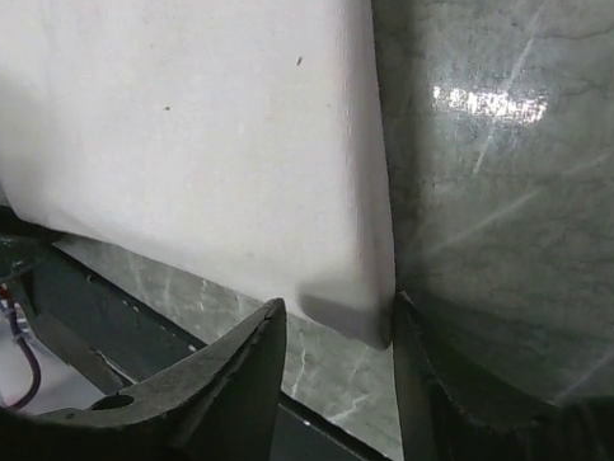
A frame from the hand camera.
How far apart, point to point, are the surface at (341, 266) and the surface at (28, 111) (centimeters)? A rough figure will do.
18 cm
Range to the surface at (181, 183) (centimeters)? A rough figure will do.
18 cm
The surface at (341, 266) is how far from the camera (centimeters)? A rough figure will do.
14 cm
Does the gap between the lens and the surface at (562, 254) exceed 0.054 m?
yes
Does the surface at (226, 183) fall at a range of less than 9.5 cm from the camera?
no
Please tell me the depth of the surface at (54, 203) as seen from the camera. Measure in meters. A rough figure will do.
0.26 m
